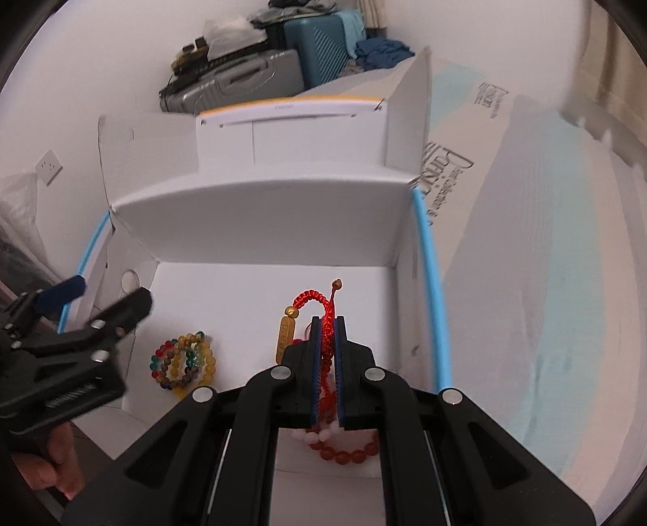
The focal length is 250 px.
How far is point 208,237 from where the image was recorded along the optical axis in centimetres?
25.4

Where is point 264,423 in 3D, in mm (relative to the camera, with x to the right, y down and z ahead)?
(-18, 43, 56)

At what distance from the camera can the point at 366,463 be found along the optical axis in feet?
0.559

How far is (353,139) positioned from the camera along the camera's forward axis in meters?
0.376

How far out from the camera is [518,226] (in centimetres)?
30.3

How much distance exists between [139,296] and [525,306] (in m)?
0.372

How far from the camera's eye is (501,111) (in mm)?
530

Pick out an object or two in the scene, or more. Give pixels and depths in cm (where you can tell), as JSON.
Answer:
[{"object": "gold barrel charm", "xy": [285, 338]}, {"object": "open white cardboard box", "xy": [262, 230], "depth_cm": 24.1}, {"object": "braided red cord bracelet", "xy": [313, 297]}]

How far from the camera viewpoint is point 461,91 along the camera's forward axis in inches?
23.43

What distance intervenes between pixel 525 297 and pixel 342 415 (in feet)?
0.970

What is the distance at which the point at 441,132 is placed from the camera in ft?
1.511

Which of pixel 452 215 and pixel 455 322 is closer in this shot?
pixel 455 322

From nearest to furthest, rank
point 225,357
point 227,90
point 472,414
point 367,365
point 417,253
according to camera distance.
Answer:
point 472,414, point 367,365, point 417,253, point 225,357, point 227,90

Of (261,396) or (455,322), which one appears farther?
(455,322)

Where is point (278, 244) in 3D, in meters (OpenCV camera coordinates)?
(-0.055, -0.021, 0.258)

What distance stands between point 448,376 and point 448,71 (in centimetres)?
104.7

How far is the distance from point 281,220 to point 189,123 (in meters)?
0.329

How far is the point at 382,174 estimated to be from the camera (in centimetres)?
19.1
